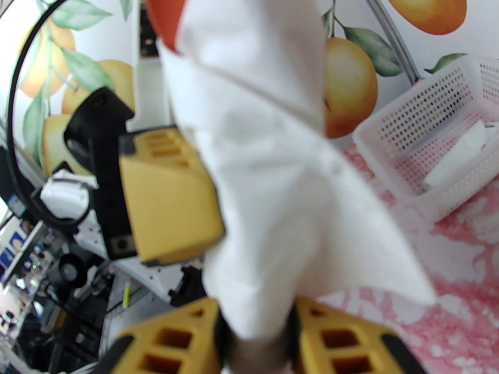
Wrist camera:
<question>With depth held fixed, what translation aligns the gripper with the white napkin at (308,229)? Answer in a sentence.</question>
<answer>You'd go 0.9 centimetres to the right and 4.4 centimetres up.</answer>
